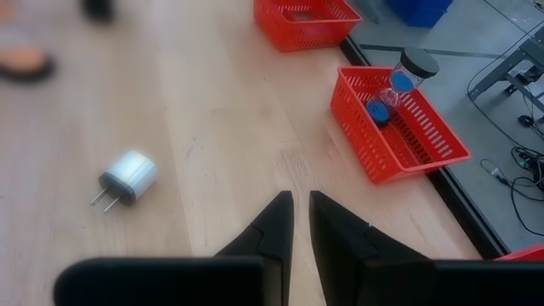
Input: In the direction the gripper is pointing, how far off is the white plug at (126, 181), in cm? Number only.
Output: 9.5
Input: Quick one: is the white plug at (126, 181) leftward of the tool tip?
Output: yep
